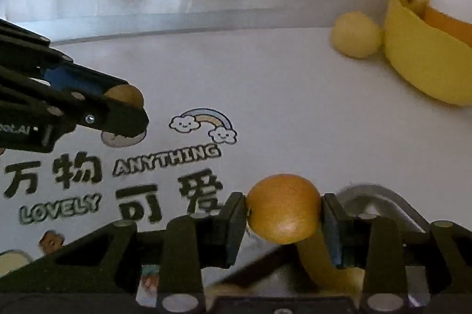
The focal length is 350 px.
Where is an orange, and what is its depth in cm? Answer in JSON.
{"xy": [283, 204], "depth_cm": 13.7}
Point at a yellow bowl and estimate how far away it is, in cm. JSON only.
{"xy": [433, 60], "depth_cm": 35.7}
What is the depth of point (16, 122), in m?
0.108
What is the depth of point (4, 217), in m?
0.188
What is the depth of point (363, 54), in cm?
42.0
